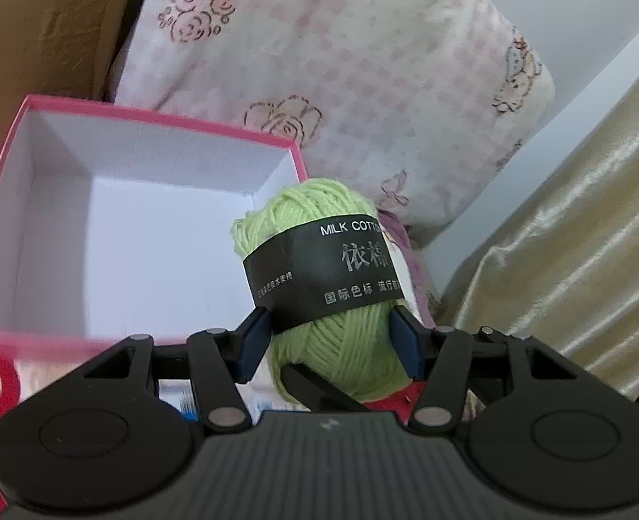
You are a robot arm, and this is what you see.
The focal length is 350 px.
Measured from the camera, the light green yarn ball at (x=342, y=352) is 13.9 centimetres away.
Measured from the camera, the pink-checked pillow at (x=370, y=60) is 34.1 centimetres away.
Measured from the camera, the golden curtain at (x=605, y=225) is 54.3 centimetres away.
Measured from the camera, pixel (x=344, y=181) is 47.9 centimetres away.
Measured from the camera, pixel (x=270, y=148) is 36.4 centimetres away.
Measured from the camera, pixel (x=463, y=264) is 94.5 centimetres away.
